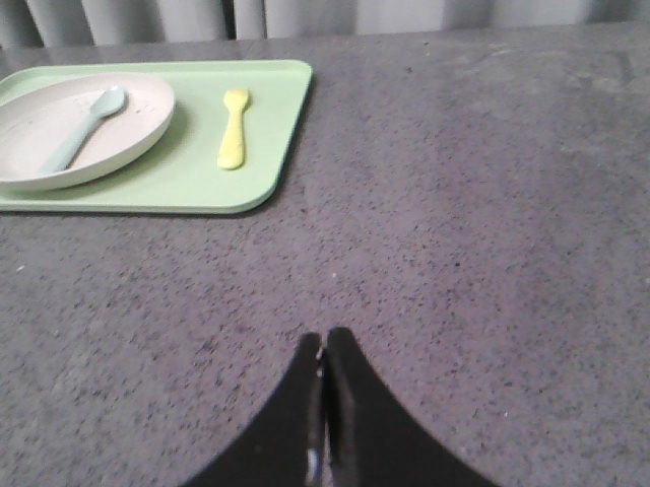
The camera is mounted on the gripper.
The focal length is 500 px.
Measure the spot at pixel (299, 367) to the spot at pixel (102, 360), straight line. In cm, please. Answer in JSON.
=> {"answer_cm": 24.6}
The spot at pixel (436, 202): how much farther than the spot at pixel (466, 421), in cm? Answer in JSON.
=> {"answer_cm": 13.2}
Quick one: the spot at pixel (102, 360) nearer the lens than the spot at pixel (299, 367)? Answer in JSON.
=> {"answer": false}
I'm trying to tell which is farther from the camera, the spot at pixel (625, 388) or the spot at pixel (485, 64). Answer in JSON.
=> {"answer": "spot at pixel (485, 64)"}
